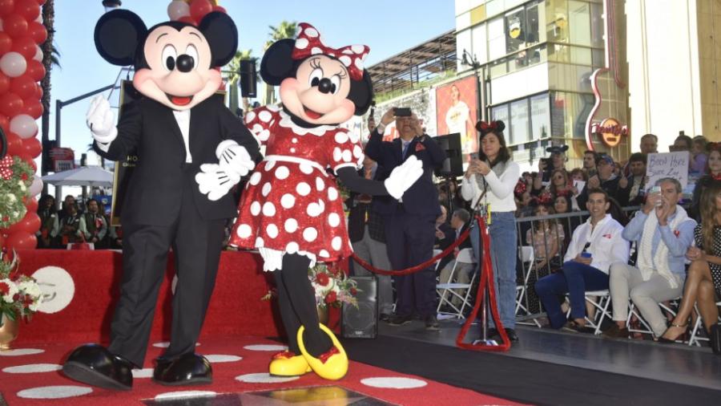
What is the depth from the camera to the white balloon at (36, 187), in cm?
647.3
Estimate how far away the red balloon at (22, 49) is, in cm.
651.6
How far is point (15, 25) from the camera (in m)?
6.49
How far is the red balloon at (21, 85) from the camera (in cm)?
648.0
